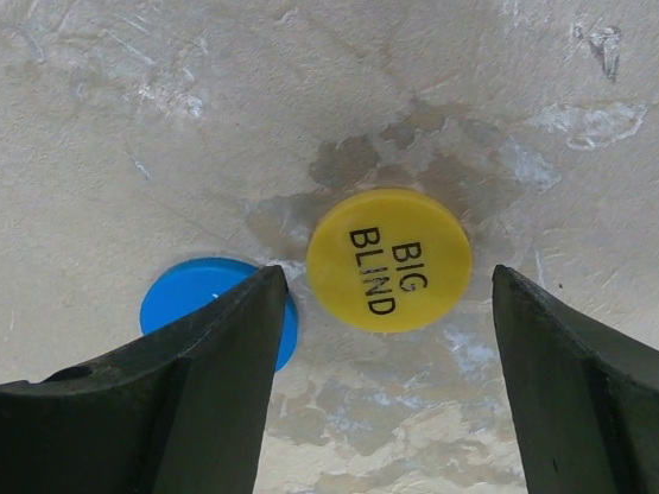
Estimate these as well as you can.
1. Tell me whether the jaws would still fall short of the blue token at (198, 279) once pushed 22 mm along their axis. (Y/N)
N
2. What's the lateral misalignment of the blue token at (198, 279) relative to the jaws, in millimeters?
Left: 57 mm
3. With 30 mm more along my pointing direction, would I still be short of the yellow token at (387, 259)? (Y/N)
N
